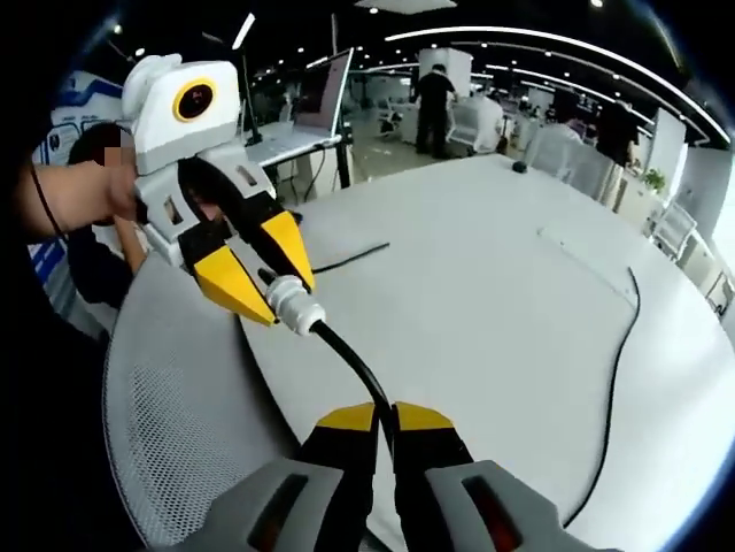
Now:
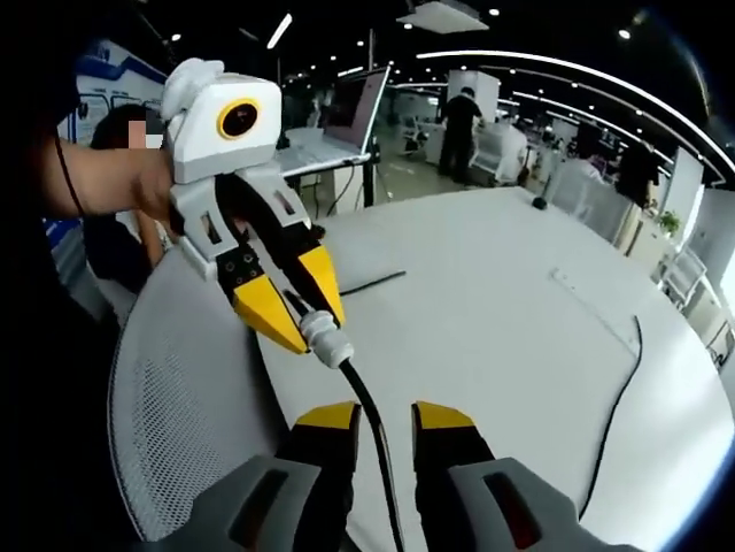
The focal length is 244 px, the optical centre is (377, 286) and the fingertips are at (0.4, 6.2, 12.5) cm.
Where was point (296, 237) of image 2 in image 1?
[260, 207]
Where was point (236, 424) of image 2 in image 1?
[234, 426]
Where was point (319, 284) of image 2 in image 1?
[284, 249]
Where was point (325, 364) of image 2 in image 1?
[295, 332]
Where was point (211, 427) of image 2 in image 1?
[209, 430]
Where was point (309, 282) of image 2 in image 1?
[273, 248]
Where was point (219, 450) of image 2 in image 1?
[220, 453]
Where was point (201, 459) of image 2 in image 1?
[202, 464]
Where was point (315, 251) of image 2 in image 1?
[279, 216]
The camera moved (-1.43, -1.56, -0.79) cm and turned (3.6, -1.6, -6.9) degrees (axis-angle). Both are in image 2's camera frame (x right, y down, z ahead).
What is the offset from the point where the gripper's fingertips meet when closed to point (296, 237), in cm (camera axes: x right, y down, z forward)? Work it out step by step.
In image 1: (260, 207)
Lens distortion: too large to triangulate
Estimated depth ≈ 14.3 cm
Right of the camera ≈ -5.0 cm
Down from the camera ≈ -3.0 cm
From the fingertips = (right, down, depth) - fingertips = (-5.0, -3.0, 14.3) - (0.4, 6.2, 12.5) = (-5.4, -9.2, 1.8) cm
If I closed now, would that point be between the fingertips? no
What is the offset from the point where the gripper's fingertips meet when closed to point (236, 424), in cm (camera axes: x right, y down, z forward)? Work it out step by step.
In image 1: (234, 426)
Lens distortion: too large to triangulate
Estimated depth ≈ 20.5 cm
Right of the camera ≈ -15.7 cm
Down from the camera ≈ 15.4 cm
From the fingertips = (right, down, depth) - fingertips = (-15.7, 15.4, 20.5) - (0.4, 6.2, 12.5) = (-16.1, 9.2, 8.0) cm
If I closed now, would that point be between the fingertips? no
